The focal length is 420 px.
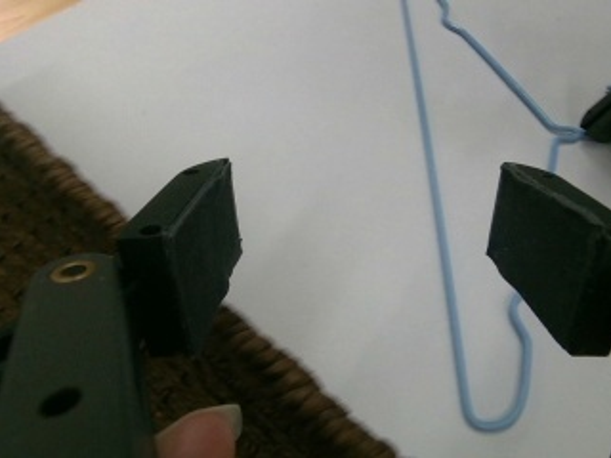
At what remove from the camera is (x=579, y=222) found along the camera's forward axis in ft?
0.251

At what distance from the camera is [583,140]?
292 mm

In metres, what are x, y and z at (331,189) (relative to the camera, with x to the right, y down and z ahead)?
(0.018, -0.026, 0.274)

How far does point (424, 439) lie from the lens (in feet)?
0.644

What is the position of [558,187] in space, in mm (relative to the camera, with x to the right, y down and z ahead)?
(58, -9, 89)

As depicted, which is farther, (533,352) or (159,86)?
(159,86)

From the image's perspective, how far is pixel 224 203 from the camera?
4.17 inches

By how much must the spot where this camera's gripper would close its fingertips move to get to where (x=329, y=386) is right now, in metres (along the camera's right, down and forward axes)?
(-0.002, 0.085, 0.103)

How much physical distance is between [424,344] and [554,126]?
203 millimetres

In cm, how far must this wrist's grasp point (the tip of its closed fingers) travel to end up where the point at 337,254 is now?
14.4

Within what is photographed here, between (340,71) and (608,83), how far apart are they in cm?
22.4

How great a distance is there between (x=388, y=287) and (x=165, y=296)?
0.175 m

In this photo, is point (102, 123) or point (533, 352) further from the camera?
point (102, 123)

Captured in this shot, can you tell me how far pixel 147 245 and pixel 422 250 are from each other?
19.9 cm

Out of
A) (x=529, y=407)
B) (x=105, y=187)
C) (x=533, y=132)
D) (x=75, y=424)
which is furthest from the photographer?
(x=533, y=132)

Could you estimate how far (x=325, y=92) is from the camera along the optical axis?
0.320 meters

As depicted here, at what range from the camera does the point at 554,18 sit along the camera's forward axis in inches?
14.43

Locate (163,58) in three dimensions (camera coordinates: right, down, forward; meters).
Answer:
(-0.112, -0.136, 0.340)

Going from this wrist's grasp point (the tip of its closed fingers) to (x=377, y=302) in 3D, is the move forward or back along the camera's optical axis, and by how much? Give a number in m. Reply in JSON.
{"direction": "forward", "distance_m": 0.126}

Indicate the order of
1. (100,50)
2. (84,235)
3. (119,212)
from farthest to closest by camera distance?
(100,50) → (84,235) → (119,212)

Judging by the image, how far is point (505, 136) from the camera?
0.295 metres

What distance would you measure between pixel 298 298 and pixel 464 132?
17.6 cm

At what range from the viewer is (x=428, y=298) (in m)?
0.234

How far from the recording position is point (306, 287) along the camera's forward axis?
23.9 cm

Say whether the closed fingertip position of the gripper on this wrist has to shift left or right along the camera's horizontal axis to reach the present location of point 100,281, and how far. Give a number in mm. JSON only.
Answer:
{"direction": "left", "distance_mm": 50}

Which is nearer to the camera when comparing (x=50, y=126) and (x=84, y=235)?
(x=84, y=235)

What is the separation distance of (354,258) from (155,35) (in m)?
0.259
